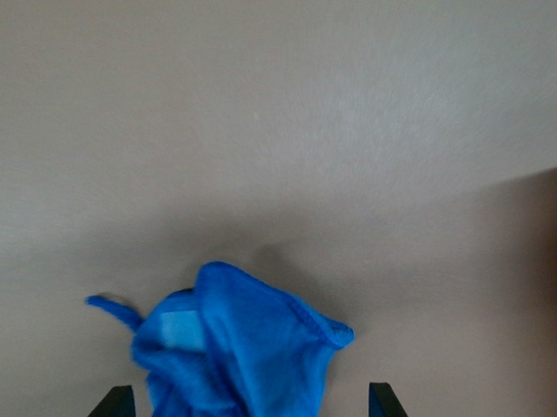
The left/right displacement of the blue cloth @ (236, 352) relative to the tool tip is 1.1 centimeters to the left.
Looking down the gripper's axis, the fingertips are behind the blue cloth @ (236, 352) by 4.3 centimeters.
